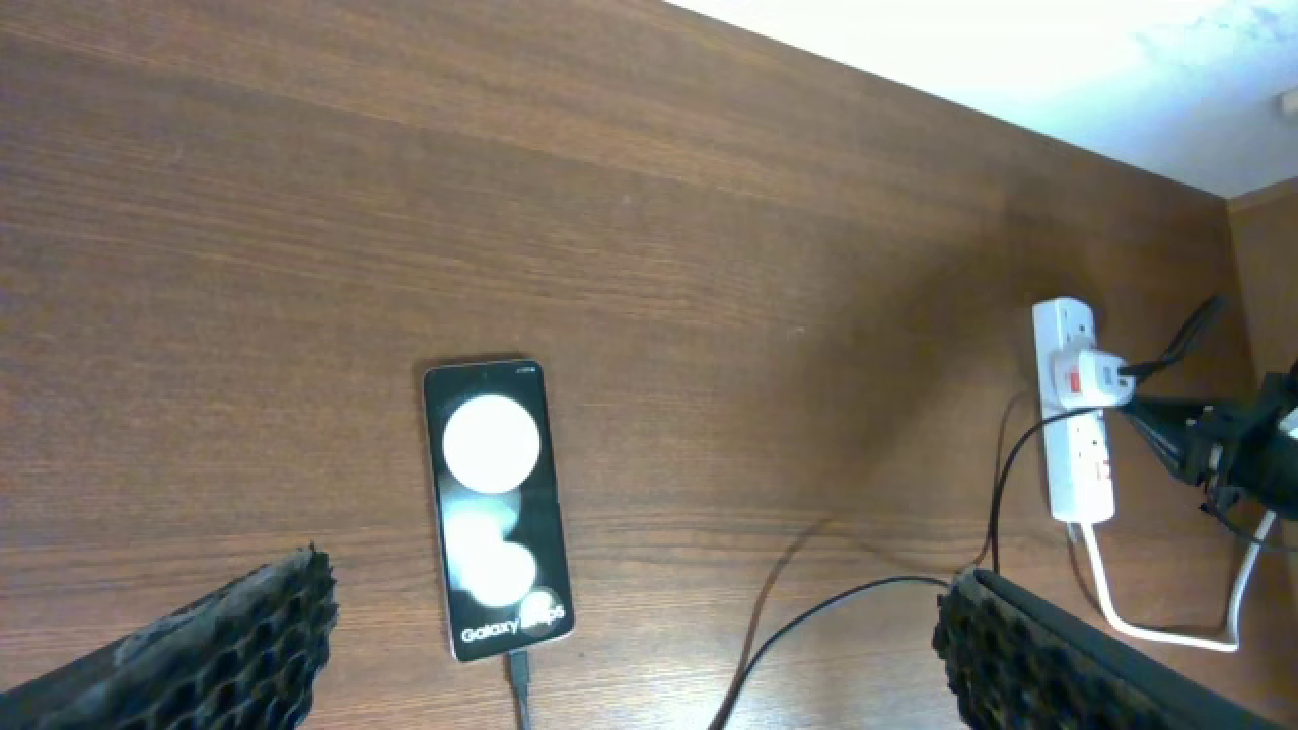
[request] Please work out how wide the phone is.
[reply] Maybe 2.7 in.
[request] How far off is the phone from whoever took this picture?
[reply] That's 15.3 in.
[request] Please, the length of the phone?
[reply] About 6.5 in, I think.
